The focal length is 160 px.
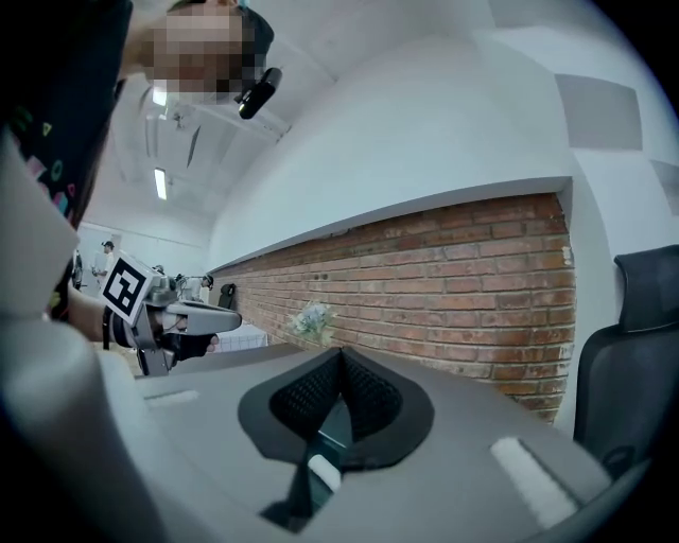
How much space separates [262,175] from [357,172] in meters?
1.42

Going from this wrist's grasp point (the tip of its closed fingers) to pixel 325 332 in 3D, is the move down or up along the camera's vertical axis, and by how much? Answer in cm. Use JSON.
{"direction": "down", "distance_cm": 21.1}

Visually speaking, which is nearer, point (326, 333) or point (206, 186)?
point (326, 333)

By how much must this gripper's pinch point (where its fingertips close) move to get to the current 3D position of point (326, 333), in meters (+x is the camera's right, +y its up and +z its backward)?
(-0.060, -0.217, -0.531)

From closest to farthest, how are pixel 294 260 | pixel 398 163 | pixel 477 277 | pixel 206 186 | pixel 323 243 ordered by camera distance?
pixel 477 277, pixel 398 163, pixel 323 243, pixel 294 260, pixel 206 186

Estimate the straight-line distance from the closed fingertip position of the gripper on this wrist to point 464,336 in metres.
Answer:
0.55

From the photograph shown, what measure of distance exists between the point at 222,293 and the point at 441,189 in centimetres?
251.2

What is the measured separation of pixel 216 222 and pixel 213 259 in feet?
4.21

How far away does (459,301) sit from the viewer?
1.505 feet

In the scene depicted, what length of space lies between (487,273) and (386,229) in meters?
0.42

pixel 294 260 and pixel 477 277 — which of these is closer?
pixel 477 277

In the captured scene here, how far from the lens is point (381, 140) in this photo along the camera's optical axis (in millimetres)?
581

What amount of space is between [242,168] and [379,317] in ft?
10.19

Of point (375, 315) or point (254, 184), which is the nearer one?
point (375, 315)

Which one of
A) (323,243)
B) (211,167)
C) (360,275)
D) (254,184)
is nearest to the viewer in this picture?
(360,275)

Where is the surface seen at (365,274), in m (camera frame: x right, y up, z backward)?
(0.103, -0.023, -0.709)

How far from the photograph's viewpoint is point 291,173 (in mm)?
1045

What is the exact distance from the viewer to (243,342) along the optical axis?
101.1 cm

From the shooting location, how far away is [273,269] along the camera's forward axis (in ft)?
4.09

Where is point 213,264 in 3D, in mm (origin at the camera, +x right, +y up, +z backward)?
(-2471, 84, -2588)

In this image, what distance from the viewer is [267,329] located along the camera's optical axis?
3.894ft

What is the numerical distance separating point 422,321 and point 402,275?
192 mm

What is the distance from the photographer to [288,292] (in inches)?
41.95

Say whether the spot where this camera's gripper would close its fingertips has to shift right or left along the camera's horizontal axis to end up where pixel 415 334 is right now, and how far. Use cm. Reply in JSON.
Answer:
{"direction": "right", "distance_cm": 27.6}

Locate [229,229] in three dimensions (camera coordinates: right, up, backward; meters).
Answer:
(-1.666, 0.583, -2.043)

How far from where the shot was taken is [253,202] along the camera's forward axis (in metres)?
1.50

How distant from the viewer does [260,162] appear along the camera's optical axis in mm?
1716
